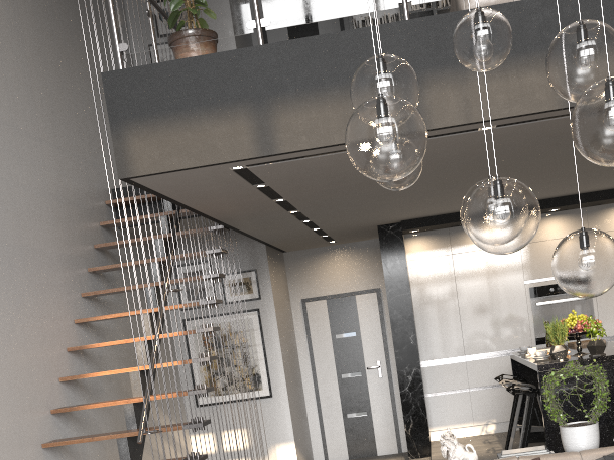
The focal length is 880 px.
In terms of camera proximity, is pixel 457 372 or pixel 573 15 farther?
pixel 457 372

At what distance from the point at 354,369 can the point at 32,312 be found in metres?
5.04

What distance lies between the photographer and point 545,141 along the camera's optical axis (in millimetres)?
5938

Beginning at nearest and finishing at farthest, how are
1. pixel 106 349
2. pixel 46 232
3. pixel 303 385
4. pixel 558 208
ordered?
pixel 46 232
pixel 106 349
pixel 558 208
pixel 303 385

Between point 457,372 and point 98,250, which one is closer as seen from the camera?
point 98,250

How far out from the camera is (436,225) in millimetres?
9356

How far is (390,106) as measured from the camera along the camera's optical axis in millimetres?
2529

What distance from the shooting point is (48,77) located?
7831 mm

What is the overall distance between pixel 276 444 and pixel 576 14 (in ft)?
19.9

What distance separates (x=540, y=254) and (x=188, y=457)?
17.2 feet

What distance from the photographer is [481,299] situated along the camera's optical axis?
31.5 ft

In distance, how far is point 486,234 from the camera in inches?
107

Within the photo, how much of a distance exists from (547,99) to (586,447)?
1.93m

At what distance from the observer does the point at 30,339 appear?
21.1 ft

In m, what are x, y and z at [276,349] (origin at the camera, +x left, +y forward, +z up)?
(0.34, 9.73, -1.31)

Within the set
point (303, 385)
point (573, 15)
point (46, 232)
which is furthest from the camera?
point (303, 385)

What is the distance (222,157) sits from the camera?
5237 millimetres

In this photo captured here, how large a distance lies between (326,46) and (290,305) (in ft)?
19.9

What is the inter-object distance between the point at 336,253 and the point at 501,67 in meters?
6.03

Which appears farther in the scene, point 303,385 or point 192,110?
point 303,385

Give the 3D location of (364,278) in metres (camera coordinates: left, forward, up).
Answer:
(-0.70, 10.87, -0.59)

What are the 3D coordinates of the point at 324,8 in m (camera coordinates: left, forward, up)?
(-0.10, 5.32, 1.21)

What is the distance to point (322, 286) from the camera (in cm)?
1093
